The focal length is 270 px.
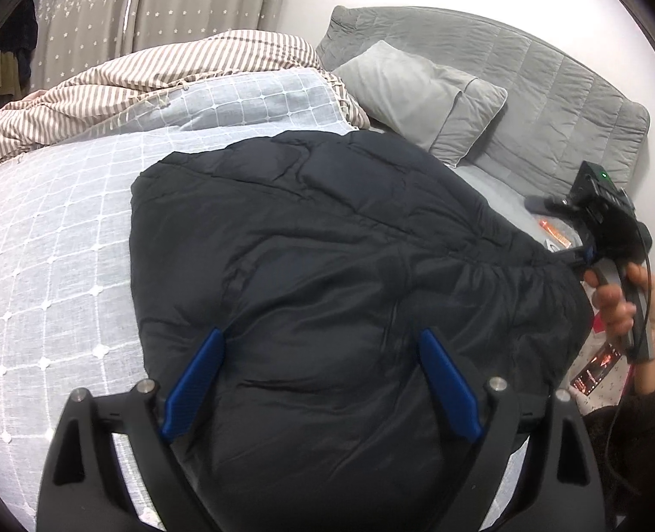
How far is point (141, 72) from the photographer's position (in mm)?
432

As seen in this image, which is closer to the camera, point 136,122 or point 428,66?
point 136,122

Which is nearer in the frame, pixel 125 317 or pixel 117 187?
pixel 125 317

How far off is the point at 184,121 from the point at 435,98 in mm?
772

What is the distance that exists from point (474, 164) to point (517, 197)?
207 mm

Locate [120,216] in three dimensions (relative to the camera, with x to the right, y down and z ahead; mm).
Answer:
(-276, -66, 269)

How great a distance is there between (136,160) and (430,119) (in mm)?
842

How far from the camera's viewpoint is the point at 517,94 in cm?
60.5

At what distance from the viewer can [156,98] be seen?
47.1cm

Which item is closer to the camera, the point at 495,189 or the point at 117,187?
the point at 117,187

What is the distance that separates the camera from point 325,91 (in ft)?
2.319

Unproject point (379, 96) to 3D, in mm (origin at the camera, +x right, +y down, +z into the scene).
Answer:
(192, -609, 800)

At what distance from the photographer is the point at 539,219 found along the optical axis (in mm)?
626

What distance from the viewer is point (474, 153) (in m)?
0.792

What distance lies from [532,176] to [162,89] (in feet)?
3.787

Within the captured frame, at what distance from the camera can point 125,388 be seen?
13.8 cm

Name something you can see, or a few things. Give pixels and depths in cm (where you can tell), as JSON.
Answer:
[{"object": "grey pillow", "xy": [422, 92], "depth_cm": 71.8}, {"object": "striped duvet", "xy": [138, 88], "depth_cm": 44.2}, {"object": "black puffer jacket", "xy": [332, 247]}, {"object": "grey quilted headboard", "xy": [547, 75]}, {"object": "light blue checked bedspread", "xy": [52, 247]}]

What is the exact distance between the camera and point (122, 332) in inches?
6.60
